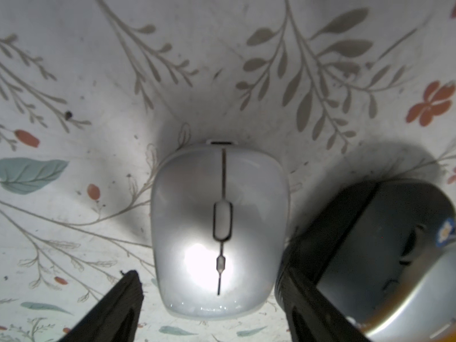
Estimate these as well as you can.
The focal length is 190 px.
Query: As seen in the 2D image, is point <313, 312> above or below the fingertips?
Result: below
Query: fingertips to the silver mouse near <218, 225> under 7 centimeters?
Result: yes
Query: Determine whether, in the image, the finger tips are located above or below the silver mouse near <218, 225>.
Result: below
